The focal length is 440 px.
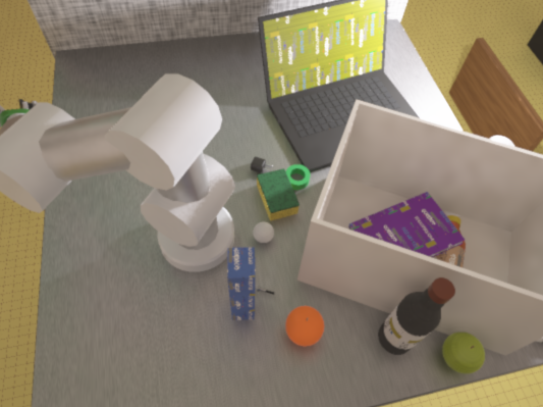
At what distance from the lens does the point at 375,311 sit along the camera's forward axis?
0.792m

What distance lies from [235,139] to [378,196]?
1.100ft

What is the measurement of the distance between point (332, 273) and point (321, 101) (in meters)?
0.466

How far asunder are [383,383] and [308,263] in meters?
0.228

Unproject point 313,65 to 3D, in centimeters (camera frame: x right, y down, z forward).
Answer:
(9.7, -32.0, 102.1)

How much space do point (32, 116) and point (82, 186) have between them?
312mm

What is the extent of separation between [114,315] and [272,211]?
33.2 centimetres

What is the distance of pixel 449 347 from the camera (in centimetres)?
71.9

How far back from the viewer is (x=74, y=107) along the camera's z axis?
3.333 ft

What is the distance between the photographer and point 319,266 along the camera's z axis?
0.740 metres

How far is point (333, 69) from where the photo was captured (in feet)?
3.438

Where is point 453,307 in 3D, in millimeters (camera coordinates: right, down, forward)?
(283, 161, 686)

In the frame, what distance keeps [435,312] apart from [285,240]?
0.329m

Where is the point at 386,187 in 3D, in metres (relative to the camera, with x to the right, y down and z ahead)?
(0.239, -0.034, 0.913)

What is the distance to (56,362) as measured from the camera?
2.392 feet

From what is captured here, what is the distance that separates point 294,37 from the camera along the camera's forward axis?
0.963m

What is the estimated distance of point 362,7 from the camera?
38.74 inches

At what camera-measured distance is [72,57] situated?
1.102 metres
